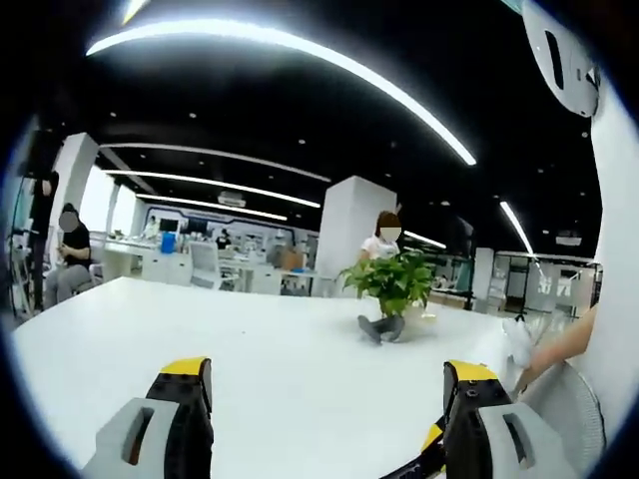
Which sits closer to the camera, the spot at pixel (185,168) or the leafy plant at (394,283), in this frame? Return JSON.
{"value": "leafy plant at (394,283)"}

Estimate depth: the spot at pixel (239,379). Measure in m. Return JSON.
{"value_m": 0.33}

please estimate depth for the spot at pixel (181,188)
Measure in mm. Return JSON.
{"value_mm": 4208}

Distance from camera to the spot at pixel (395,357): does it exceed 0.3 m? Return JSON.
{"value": true}

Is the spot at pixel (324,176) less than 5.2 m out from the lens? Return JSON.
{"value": true}

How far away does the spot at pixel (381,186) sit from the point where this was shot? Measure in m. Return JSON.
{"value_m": 3.39}

